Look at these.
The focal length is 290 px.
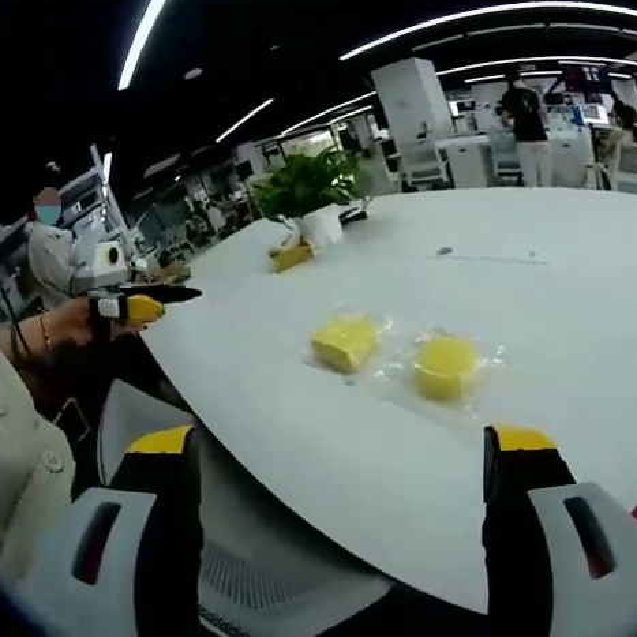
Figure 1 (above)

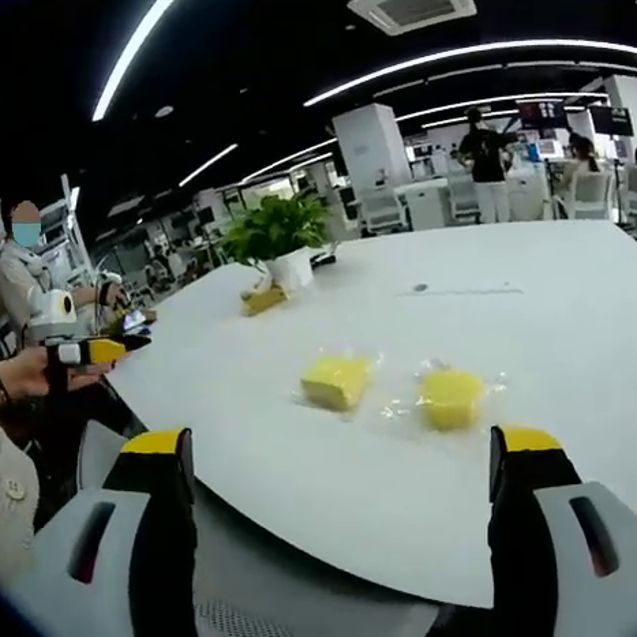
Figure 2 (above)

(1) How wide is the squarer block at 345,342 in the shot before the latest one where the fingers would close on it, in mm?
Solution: 95 millimetres.
